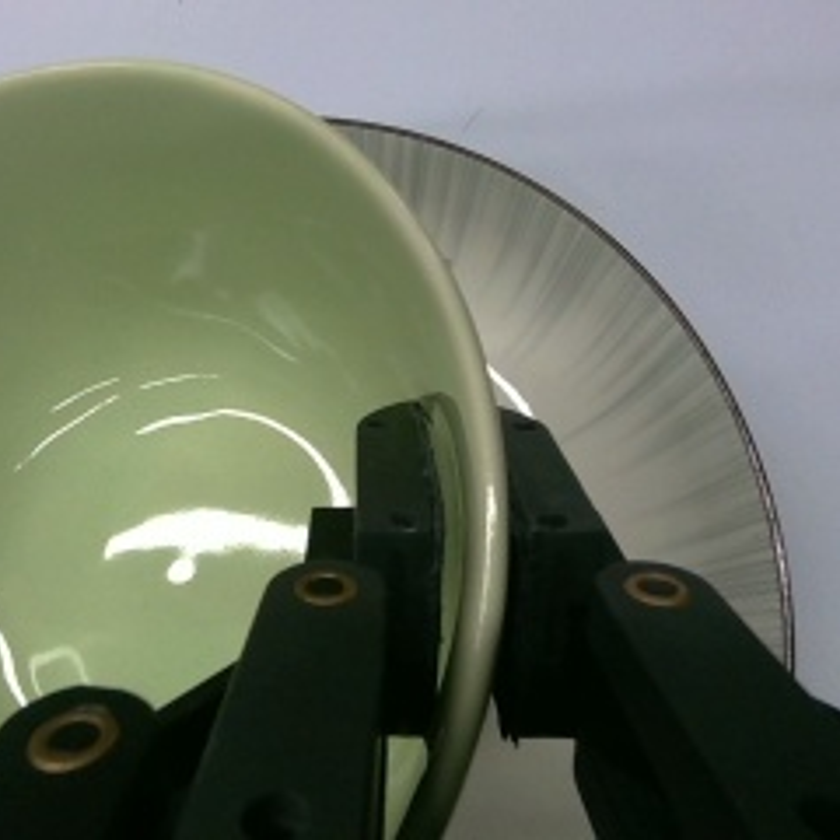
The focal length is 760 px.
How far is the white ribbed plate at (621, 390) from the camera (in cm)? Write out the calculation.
Physical size ≈ 9.7 cm
Opposite edges: (433, 138), (790, 614)
Size in the image = sqrt((790 - 433)^2 + (614 - 138)^2) = 595 px
Distance from the camera = focal length * physical size / size in the image = 760 * 9.7 / 595 = 12.4 cm
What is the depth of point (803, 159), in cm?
15.8
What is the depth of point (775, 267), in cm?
15.1
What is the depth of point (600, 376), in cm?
13.2
